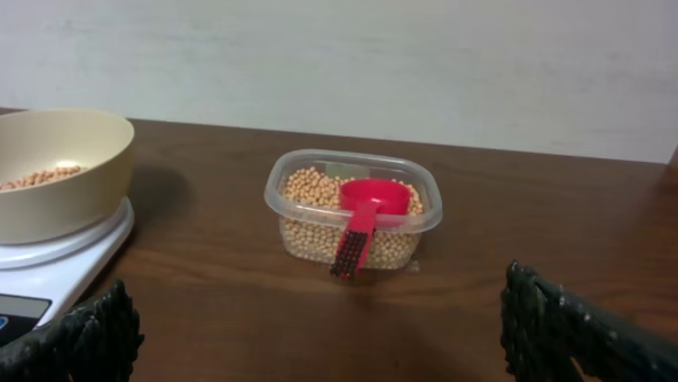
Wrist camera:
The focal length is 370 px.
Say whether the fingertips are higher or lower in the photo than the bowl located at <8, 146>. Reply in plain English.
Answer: The fingertips are lower in the photo.
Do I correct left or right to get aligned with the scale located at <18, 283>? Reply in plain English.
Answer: To grasp the scale, the jaws have to slide left.
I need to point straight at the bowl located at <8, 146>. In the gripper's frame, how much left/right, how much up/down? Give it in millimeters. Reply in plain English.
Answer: The in-plane displacement from the gripper axis to the bowl located at <8, 146> amounts to 302 millimetres to the left and 51 millimetres down.
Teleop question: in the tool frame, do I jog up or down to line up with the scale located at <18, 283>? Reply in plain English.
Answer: In the gripper's frame, the vertical direction toward the scale located at <18, 283> is down.
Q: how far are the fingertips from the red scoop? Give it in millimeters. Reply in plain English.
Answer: The gap from the gripper tips to the red scoop is around 274 millimetres.
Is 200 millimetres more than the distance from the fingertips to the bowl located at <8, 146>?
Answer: no
